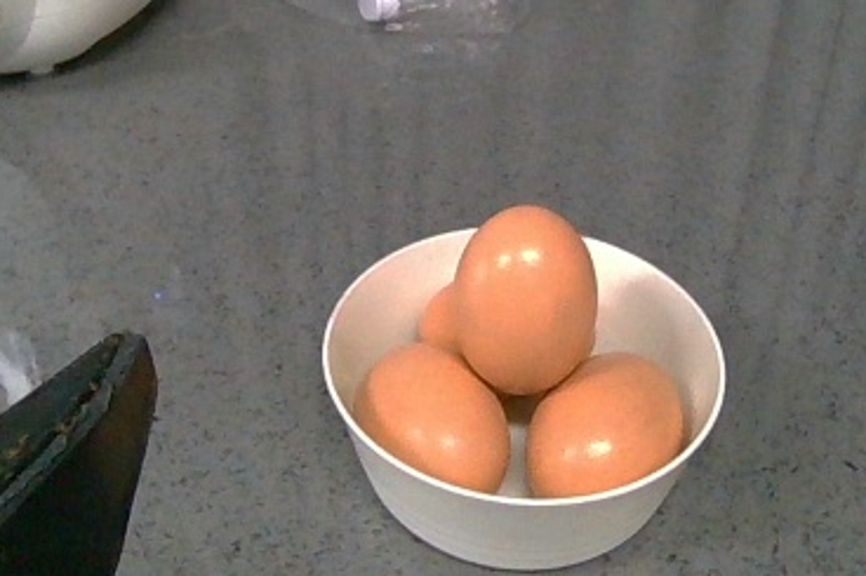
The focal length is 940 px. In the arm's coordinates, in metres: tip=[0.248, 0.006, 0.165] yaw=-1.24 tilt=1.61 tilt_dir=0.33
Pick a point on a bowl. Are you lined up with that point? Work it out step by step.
Bowl: pixel (511, 530)
Going straight down, the gripper lands: below the picture
Gap right in the picture ≈ 0.007 m
Gap up in the picture ≈ 0.095 m
Picture right, in the arm's axes = (cos(yaw), sin(yaw)) = (cos(-1.24), sin(-1.24)) = (0.325, -0.946)
Picture up, in the arm's axes = (-sin(yaw), cos(yaw)) = (0.946, 0.325)
Move = gap right × picture right + gap up × picture up = 0.007 × (0.325, -0.946) + 0.095 × (0.946, 0.325) = (0.092, 0.024) m
Goal = tip + move = (0.248, 0.006) + (0.092, 0.024) = (0.340, 0.030) m
Length of the move = √(0.092² + 0.024²) = 0.095 m
Lined up (within 0.02 m)? 0.095 ≥ 0.02, so no
